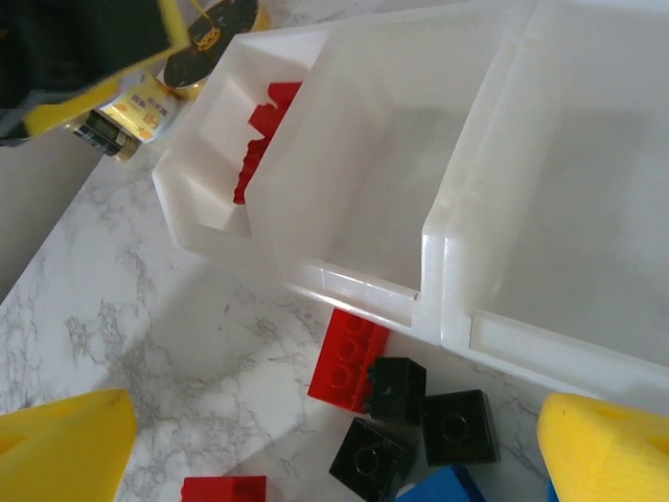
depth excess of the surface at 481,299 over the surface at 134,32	5.6 cm
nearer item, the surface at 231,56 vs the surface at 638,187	the surface at 638,187
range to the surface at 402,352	24.6 cm
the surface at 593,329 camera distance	20.2 cm
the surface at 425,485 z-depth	18.3 cm
